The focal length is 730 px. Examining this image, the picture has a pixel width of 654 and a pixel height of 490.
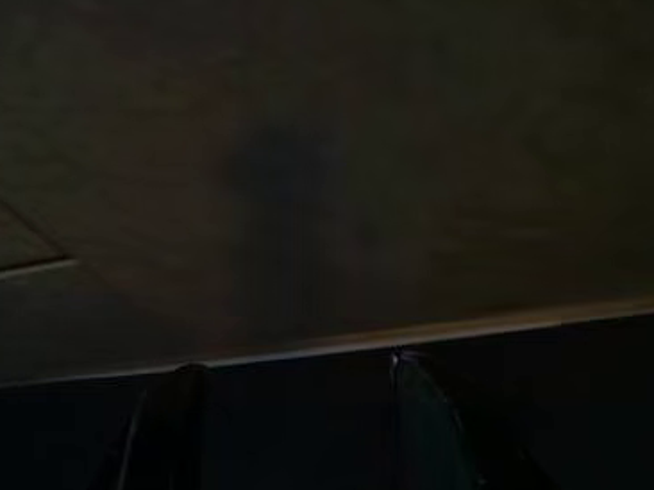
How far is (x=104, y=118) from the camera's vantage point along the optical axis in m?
0.44

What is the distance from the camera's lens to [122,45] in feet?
1.27

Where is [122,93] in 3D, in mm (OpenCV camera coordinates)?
(-121, -89, 419)

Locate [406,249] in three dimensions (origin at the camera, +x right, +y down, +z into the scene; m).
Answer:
(0.062, 0.003, 0.583)

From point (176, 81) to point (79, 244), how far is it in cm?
21.0

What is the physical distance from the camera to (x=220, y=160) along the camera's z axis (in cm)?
47.4

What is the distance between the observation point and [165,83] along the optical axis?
16.28 inches

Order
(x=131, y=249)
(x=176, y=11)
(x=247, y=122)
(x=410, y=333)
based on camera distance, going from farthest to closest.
1. (x=410, y=333)
2. (x=131, y=249)
3. (x=247, y=122)
4. (x=176, y=11)

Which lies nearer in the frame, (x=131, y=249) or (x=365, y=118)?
(x=365, y=118)

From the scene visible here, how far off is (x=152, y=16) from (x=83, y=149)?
0.13m

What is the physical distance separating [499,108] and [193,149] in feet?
0.62

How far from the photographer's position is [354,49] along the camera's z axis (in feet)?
1.30

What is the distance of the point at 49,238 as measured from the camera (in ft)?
1.83

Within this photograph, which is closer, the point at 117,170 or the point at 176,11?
the point at 176,11

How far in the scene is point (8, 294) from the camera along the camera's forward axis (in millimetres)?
645

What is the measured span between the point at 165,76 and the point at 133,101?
1.18 inches

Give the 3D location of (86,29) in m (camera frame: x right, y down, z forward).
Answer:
(-0.128, -0.115, 0.377)

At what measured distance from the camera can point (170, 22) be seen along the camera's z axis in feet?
1.23

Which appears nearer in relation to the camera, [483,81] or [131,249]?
[483,81]

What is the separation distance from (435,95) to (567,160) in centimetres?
11.1

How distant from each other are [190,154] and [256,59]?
9.6 cm

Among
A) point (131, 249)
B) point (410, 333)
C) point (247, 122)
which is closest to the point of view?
point (247, 122)

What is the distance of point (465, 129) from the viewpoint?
0.46 m
